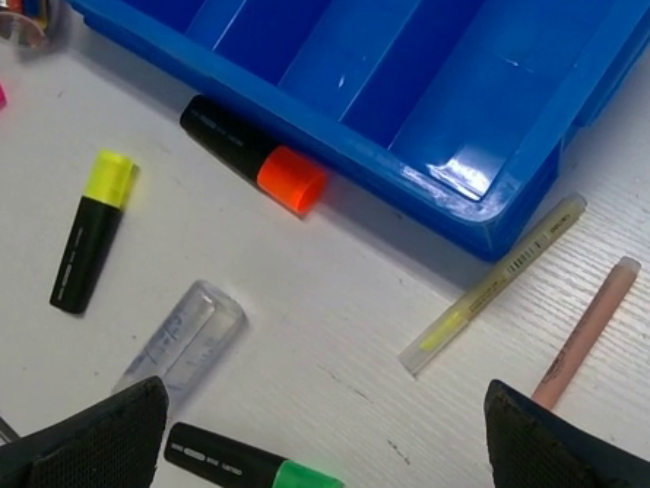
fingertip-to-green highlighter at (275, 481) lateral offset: left 1.2 inches
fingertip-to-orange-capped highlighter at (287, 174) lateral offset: left 1.1 inches
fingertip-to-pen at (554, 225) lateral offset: right 4.1 inches
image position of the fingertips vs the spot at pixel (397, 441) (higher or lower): higher
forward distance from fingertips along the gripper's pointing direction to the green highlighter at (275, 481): 1.7 inches
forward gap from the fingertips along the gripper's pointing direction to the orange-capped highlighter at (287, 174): 7.2 inches
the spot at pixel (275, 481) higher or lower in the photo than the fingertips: lower
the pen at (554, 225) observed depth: 10.8 inches
